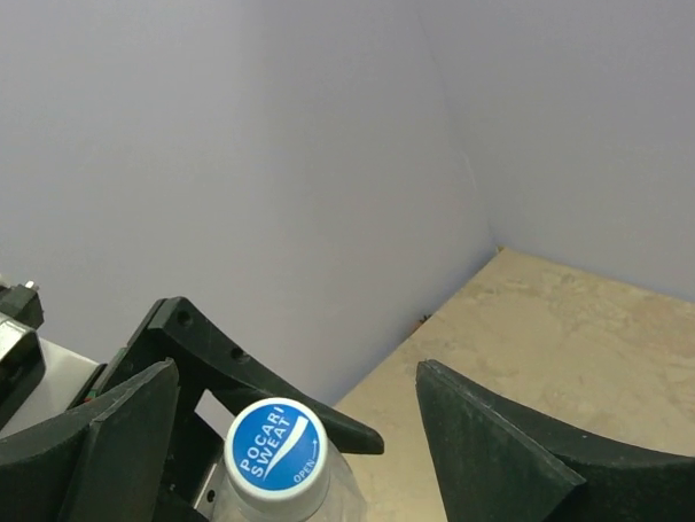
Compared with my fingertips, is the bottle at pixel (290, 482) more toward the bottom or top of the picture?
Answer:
Bottom
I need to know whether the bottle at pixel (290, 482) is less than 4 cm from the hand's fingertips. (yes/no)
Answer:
Yes
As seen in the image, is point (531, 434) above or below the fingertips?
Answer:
Below
